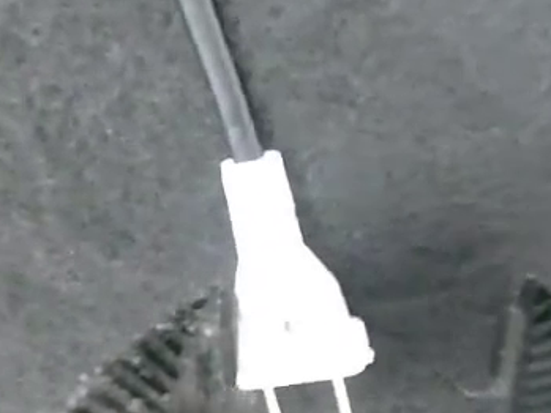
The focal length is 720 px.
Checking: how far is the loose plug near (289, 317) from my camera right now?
About 113 millimeters
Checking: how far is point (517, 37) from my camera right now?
About 105 millimeters
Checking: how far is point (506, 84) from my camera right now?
About 108 millimeters
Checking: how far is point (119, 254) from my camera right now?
About 124 millimeters
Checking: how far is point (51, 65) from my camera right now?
About 110 millimeters
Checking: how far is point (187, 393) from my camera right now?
About 99 millimeters
